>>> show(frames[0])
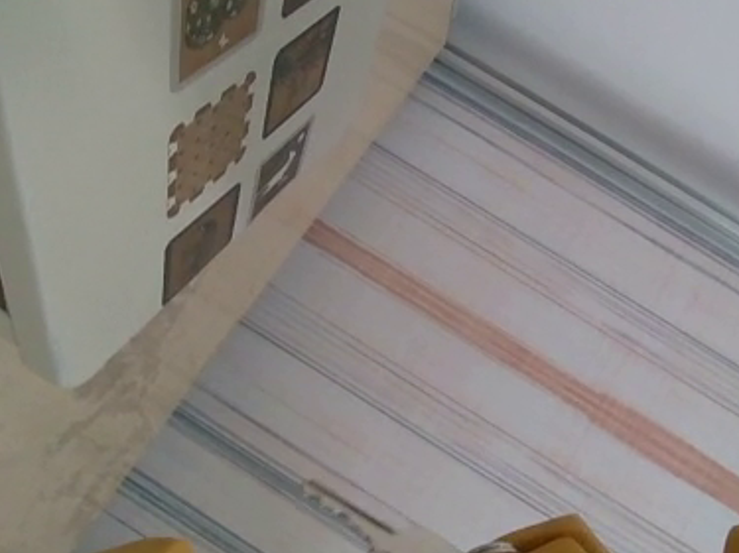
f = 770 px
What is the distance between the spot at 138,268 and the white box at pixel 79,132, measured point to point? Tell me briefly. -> Close to 7.4 cm.
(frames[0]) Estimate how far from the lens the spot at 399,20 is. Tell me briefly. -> Roughly 62.2 cm from the viewpoint.
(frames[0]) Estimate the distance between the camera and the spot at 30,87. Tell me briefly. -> 15.9 cm.
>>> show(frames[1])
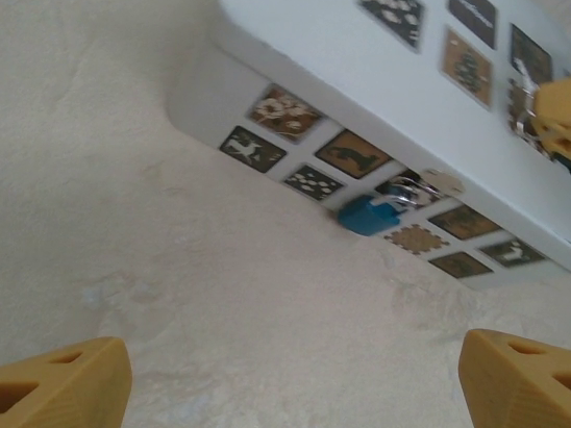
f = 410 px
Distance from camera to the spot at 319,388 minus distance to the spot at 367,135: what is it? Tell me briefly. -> 3.1 cm behind.
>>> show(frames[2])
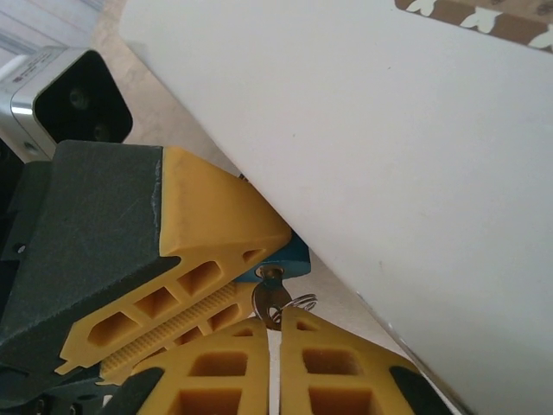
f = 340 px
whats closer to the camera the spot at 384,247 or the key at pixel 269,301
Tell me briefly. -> Should be the spot at 384,247.
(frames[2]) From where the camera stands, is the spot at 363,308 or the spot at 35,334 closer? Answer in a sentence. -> The spot at 35,334 is closer to the camera.
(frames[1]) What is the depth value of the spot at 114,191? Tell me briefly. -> Estimated at 18.3 cm.
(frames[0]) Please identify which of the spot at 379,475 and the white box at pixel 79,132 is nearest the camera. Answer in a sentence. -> The white box at pixel 79,132 is in front.
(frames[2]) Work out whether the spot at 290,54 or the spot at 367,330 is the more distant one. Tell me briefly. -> The spot at 367,330, by depth.
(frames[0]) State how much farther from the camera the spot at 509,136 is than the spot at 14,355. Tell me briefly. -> Roughly 45.8 cm.
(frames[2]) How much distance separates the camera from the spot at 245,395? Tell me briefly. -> 5.7 cm, roughly.
